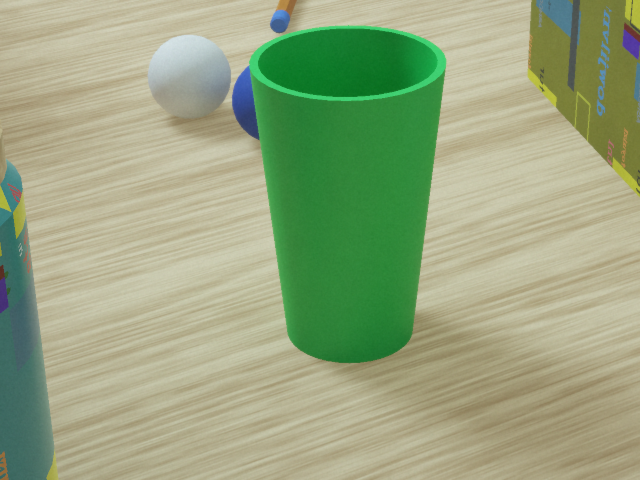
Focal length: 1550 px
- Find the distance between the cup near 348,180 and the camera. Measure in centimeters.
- That's 51.4 cm.
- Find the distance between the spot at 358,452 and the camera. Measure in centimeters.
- That's 51.2 cm.
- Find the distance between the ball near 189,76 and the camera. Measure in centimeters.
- That's 72.2 cm.
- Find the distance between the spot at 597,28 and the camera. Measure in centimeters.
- That's 68.7 cm.
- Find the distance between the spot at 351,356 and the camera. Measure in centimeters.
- That's 55.6 cm.
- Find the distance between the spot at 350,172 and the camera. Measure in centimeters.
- That's 51.3 cm.
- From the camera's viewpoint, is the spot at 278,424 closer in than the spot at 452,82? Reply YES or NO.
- YES
